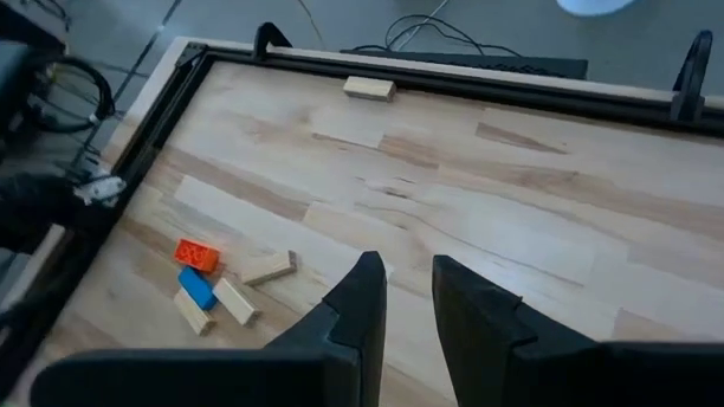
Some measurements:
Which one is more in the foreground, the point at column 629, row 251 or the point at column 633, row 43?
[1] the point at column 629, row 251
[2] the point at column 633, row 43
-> 1
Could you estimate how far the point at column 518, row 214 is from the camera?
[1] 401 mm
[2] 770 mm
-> 1
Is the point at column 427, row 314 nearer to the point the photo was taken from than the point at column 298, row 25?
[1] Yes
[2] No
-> 1
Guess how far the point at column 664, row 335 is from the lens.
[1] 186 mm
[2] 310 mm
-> 2
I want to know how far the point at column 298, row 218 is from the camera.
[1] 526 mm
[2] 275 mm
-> 1
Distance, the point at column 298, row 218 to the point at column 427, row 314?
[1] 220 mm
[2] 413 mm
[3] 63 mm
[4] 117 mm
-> 1
